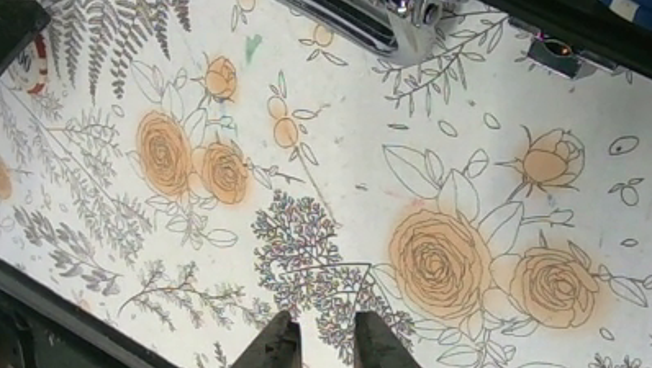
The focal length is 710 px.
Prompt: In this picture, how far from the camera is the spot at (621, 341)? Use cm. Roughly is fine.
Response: The camera is 20 centimetres from the spot at (621, 341).

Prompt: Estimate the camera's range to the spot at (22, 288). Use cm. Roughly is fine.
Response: It's about 47 centimetres away.

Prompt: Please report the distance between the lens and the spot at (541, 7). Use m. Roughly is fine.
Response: Estimated at 0.16 metres.

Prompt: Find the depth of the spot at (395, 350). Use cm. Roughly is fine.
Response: About 12 centimetres from the camera.

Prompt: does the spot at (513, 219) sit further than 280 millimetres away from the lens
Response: Nope

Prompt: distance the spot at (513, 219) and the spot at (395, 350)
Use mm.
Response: I'd say 114 millimetres.

